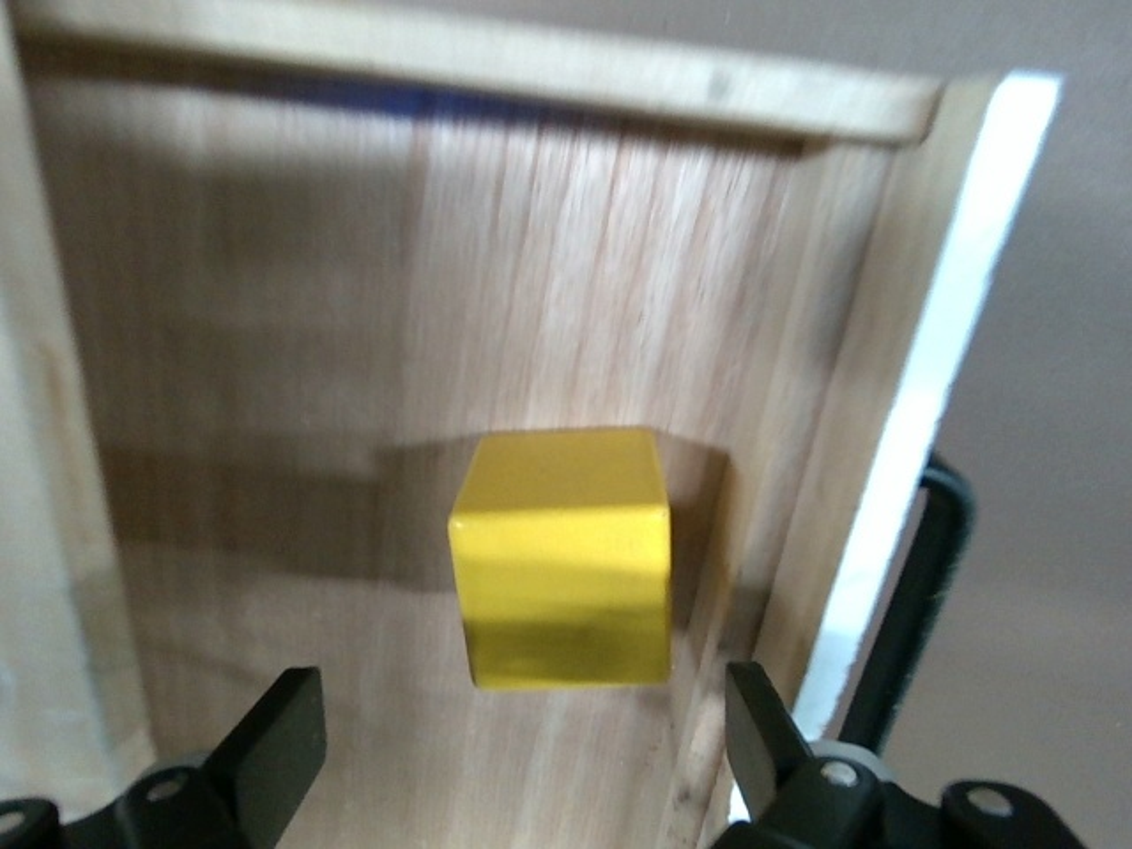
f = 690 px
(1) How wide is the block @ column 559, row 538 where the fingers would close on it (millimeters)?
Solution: about 48 mm
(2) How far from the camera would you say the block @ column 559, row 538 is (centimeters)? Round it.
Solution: about 15 cm
